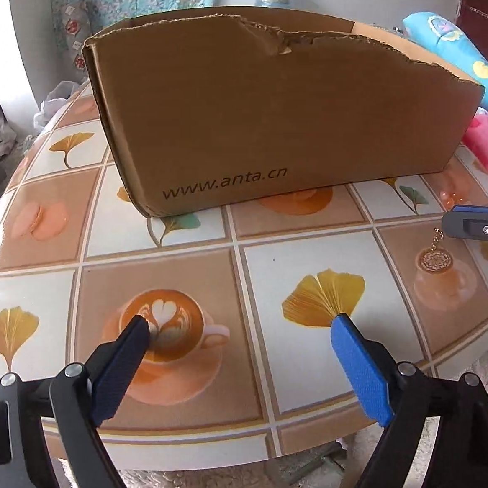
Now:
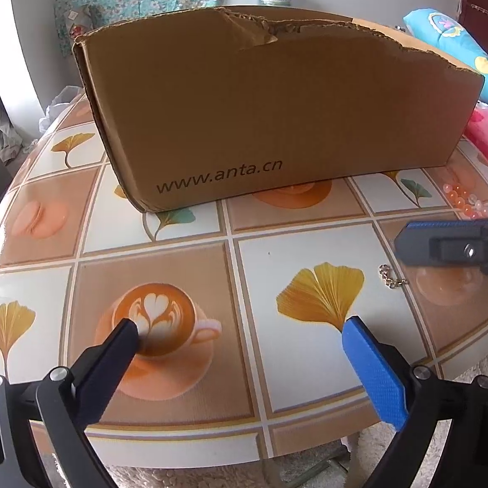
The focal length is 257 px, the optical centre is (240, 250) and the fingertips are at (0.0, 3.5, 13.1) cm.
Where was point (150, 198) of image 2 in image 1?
[156, 203]
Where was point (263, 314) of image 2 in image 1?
[269, 319]
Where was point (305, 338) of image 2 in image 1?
[310, 342]
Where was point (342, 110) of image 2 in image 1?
[350, 121]
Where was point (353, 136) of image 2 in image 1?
[358, 145]
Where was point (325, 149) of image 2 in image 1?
[330, 158]
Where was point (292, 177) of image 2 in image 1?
[295, 183]
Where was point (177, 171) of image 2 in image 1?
[183, 177]
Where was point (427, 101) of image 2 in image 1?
[430, 113]
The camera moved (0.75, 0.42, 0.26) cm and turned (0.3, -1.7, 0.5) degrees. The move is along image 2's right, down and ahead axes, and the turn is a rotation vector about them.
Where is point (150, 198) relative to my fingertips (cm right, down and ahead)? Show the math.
Same point in image 1: (156, 203)
Lens distortion: too large to triangulate
Estimated depth ~ 14.4 cm
Right of the camera ~ -5.4 cm
Down from the camera ~ -3.1 cm
From the fingertips = (right, down, depth) - fingertips = (-5.4, -3.1, 14.4) - (0.0, 3.5, 13.1) = (-5.4, -6.6, 1.3) cm
If I closed now, would that point be between the fingertips? no
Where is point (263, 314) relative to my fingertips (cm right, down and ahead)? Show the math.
Same point in image 1: (269, 319)
Lens distortion: small
Corrected for the turn = (269, 319) rotated by (-0.3, 1.7, -0.5) degrees = (277, 320)
Shift in x = 277 - 263 = 14 px
Pixels from centre = 277 - 240 = 37 px
Depth = (focal length * move right - pixels from centre * move ahead) / shift = (257 * 0.75 - 37 * 0.26) / 14 = (192.75 - 9.62) / 14 = 183.13 / 14 = 13.1 cm
Right of the camera = (x - centre x) * depth / focal length = (263 - 240) * 13.1 / 257 = 1.2 cm
Down from the camera = (y - centre y) * depth / focal length = (314 - 250) * 13.1 / 257 = 3.3 cm
From the fingertips = (right, down, depth) - fingertips = (1.2, 3.3, 13.1) - (0.0, 3.5, 13.1) = (1.2, -0.2, 0.0) cm
If I closed now, would that point be between the fingertips? yes
